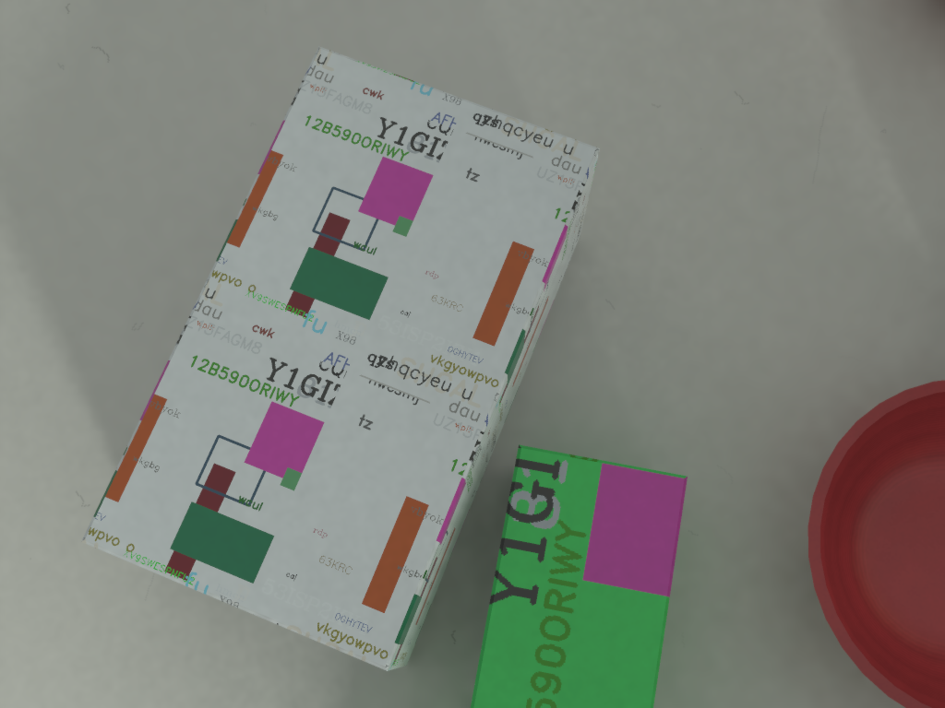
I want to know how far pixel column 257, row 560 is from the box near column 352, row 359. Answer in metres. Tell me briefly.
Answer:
0.049 m
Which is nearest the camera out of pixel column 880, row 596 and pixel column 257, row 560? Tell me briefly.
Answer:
That would be pixel column 257, row 560.
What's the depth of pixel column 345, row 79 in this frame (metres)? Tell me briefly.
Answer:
It's roughly 0.278 m from the lens.
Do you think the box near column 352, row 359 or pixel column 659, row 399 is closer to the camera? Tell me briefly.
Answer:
I'd say the box near column 352, row 359.
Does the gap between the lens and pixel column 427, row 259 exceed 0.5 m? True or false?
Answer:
false
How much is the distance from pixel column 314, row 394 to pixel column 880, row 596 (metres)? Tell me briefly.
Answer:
Looks like 0.159 m.
